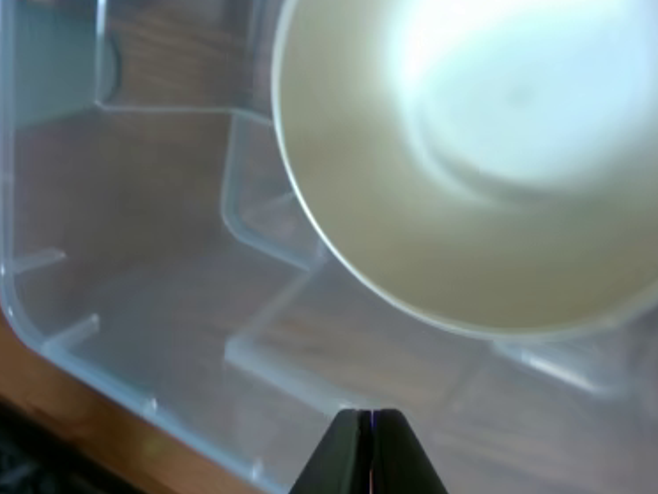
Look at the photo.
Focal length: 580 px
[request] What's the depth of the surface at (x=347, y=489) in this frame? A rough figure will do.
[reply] roughly 7cm
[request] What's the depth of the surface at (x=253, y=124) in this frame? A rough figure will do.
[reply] roughly 33cm
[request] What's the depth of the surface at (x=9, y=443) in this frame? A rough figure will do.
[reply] roughly 51cm
